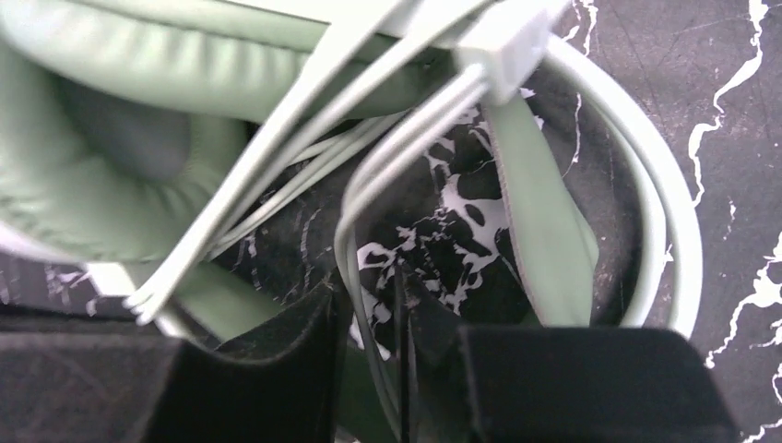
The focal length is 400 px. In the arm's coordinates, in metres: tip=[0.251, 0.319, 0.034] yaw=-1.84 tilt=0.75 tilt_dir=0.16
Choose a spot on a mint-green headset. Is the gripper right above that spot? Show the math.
Mint-green headset: at (139, 77)
Spot straight below the gripper: (388, 259)
Offset right in the image ≈ -0.010 m
Offset up in the image ≈ 0.059 m
Image right, in the arm's axes = (cos(yaw), sin(yaw)) = (cos(-1.84), sin(-1.84)) = (-0.266, -0.964)
Image up, in the arm's axes = (-sin(yaw), cos(yaw)) = (0.964, -0.266)
Move = offset right * image right + offset up * image up = -0.010 * (-0.266, -0.964) + 0.059 * (0.964, -0.266) = (0.060, -0.006) m
Goal = tip + move = (0.251, 0.319) + (0.060, -0.006) = (0.311, 0.313) m
Distance to move = sqrt(0.060^2 + (-0.006)^2) = 0.060 m
Lined up (within 0.02 m)? 0.060 >= 0.02, so no
